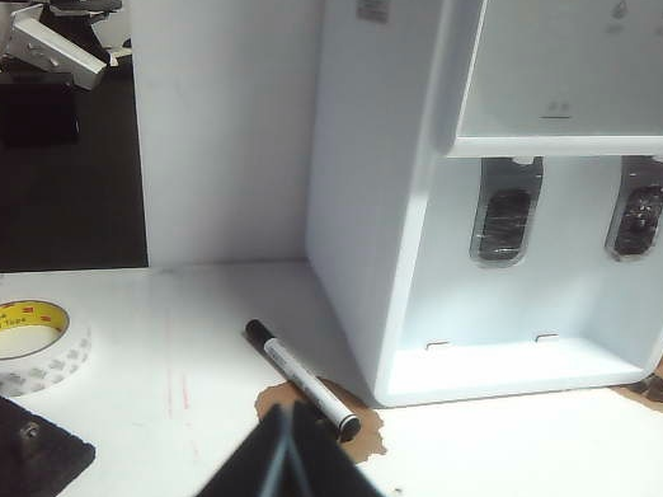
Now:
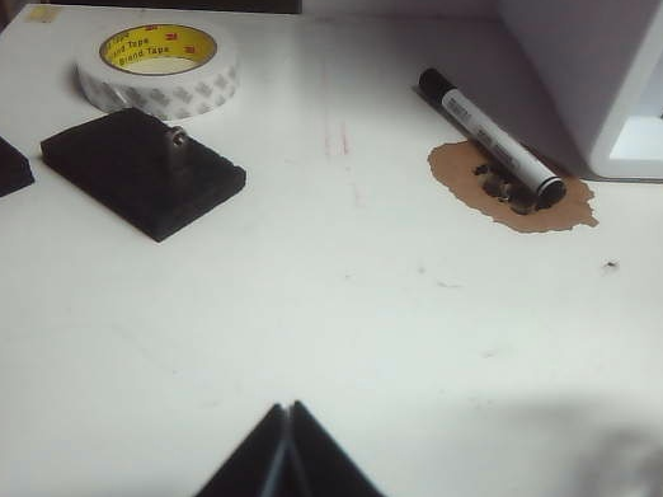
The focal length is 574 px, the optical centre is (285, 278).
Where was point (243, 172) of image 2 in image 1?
[92, 448]
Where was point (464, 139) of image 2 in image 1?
[283, 380]
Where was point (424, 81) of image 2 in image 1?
[250, 329]
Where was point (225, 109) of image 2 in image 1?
[78, 375]
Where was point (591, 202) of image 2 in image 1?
[381, 431]
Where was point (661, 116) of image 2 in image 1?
[425, 348]
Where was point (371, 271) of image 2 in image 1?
out of view
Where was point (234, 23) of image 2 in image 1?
[87, 283]
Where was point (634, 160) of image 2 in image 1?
[408, 392]
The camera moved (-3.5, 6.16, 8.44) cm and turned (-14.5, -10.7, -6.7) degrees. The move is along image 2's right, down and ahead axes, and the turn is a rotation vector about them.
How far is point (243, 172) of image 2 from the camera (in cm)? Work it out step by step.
In image 1: (92, 448)
Lens distortion: small
Without the rotation = (92, 448) rotated by (14.5, 10.7, 6.7) degrees = (202, 278)
Parallax in y = 278 - 172 = 106 px
Pixels from centre = 278 - 278 = 0 px
Depth = (focal length · move down - pixels from centre · move ahead) / parallax = (574 · 6.16 - 0 · 8.44) / 106 = (3535.84 - 0) / 106 = 3535.84 / 106 = 33.4 cm
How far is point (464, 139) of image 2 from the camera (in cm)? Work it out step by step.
In image 1: (283, 380)
Lens distortion: small
Without the rotation = (283, 380) rotated by (14.5, 10.7, 6.7) degrees = (388, 239)
Parallax in y = 239 - 139 = 100 px
Pixels from centre = 239 - 278 = -39 px
Depth = (focal length · move down - pixels from centre · move ahead) / parallax = (574 · 6.16 - (-39) · 8.44) / 100 = (3535.84 - (-329.16)) / 100 = 3865 / 100 = 38.6 cm
